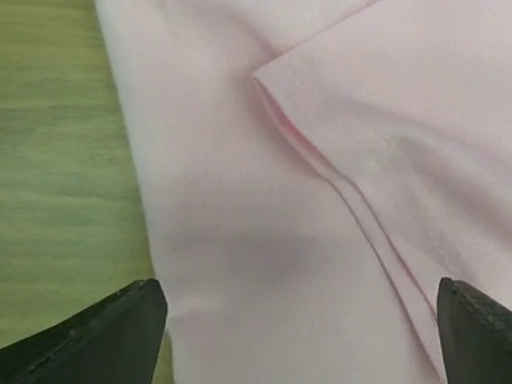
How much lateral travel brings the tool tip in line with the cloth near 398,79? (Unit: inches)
Right 1.3 in
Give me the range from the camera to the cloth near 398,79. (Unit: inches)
8.1 in
